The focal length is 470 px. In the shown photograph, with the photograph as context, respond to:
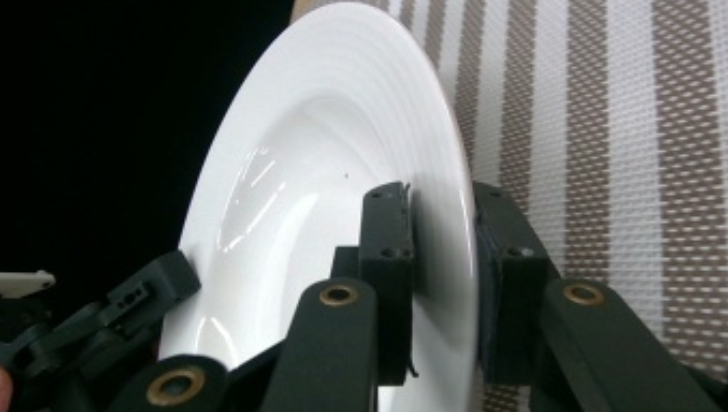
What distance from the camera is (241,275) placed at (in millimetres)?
220

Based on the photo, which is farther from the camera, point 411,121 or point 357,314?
point 411,121

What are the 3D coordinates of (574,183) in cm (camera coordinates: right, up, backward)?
(5.1, 0.5, -10.9)

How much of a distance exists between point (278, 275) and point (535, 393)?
0.496 ft

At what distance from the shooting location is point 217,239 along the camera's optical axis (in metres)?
0.224

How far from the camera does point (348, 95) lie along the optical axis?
0.499 ft

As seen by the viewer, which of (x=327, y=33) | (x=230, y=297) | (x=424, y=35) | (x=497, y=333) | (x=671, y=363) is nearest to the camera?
(x=671, y=363)

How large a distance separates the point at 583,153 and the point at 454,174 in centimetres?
4.3

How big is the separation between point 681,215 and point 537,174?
0.038 meters

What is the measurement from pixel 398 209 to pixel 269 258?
0.133 m

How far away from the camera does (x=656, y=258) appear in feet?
0.291

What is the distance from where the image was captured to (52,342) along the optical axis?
212 mm

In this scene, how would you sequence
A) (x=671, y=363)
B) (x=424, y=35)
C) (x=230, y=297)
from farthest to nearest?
(x=230, y=297) → (x=424, y=35) → (x=671, y=363)

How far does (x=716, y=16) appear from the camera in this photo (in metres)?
0.088

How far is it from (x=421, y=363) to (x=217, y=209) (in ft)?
0.536

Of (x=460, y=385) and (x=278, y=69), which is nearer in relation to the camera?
(x=460, y=385)

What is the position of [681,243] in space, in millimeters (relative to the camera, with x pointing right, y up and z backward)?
(61, -7, -85)

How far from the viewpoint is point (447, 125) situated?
8.9 cm

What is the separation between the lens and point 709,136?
0.085 m

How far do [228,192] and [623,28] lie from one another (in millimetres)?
174

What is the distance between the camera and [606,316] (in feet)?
0.209

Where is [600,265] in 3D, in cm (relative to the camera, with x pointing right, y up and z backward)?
(5.2, -1.3, -9.9)

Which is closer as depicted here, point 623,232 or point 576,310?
point 576,310
